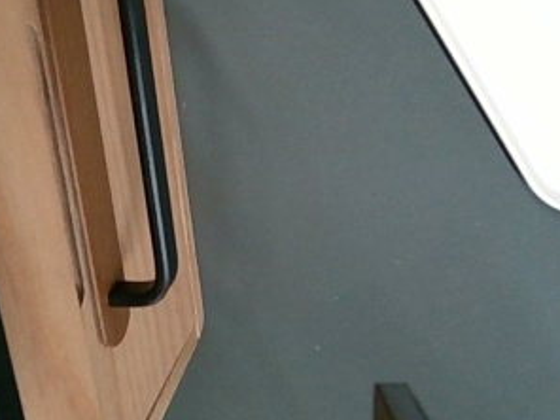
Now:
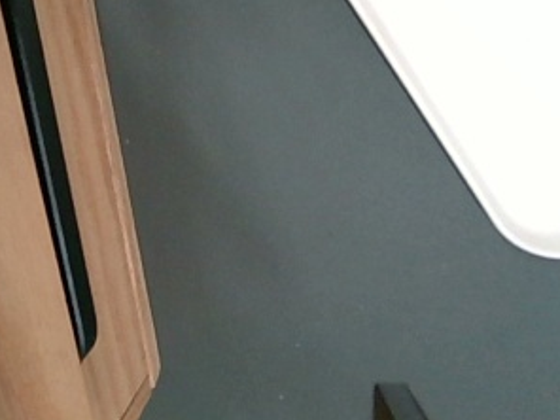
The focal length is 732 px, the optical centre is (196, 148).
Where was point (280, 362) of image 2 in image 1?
[320, 315]
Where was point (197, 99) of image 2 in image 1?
[254, 66]
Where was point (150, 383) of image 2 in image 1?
[196, 334]
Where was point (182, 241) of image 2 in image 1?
[232, 200]
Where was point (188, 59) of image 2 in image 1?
[247, 28]
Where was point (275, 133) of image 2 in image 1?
[326, 98]
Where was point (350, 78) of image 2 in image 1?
[399, 48]
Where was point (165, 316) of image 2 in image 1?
[211, 272]
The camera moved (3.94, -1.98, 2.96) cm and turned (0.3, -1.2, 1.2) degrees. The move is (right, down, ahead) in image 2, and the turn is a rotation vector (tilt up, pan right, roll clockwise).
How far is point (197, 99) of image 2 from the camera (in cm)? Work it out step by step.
Match in image 1: (254, 66)
Lens distortion: small
With the camera's turn undone = (254, 66) rotated by (-0.3, 1.2, -1.2) degrees = (268, 68)
Shift in x = 268 − 197 = 71 px
Pixels from centre = 268 − 196 = 72 px
Depth = (focal length × move right − pixels from centre × move ahead) / shift = (732 × 3.94 − 72 × 2.96) / 71 = (2884.08 − 213.12) / 71 = 2670.96 / 71 = 37.6 cm
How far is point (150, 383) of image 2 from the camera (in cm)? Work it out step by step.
Match in image 1: (196, 334)
Lens distortion: small
With the camera's turn undone = (196, 334) rotated by (-0.3, 1.2, -1.2) degrees = (215, 338)
Shift in x = 215 − 150 = 65 px
Pixels from centre = 215 − 196 = 19 px
Depth = (focal length × move right − pixels from centre × move ahead) / shift = (732 × 3.94 − 19 × 2.96) / 65 = (2884.08 − 56.24) / 65 = 2827.84 / 65 = 43.5 cm
